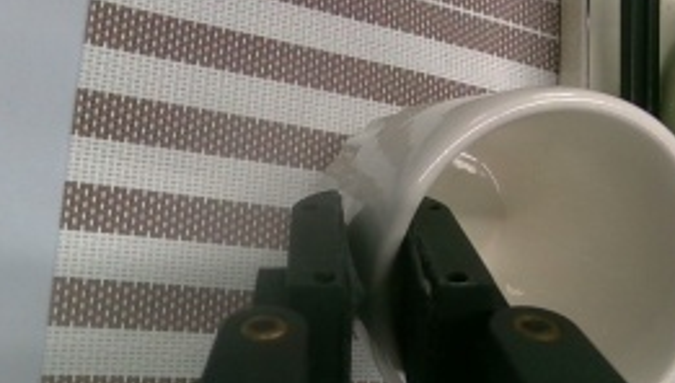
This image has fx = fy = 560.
### depth of the striped mat @ x=280, y=60
Options: 15.4 cm | 33.2 cm
15.4 cm

### I'd like to know the distance between the striped mat @ x=280, y=60 and the spot at pixel x=505, y=14.
Options: 3.9 cm | 16.0 cm | 7.9 cm
7.9 cm

### Depth reading at the spot at pixel x=505, y=14?
Options: 2.2 cm | 4.4 cm | 18.4 cm | 9.1 cm
18.4 cm

### Where along the depth axis is the spot at pixel x=120, y=182, counting from the camera?
Options: 13.5 cm | 9.2 cm
13.5 cm

### Depth order question: does the spot at pixel x=316, y=190 come after the spot at pixel x=91, y=322 going away from the camera?
Options: Yes | No
Yes

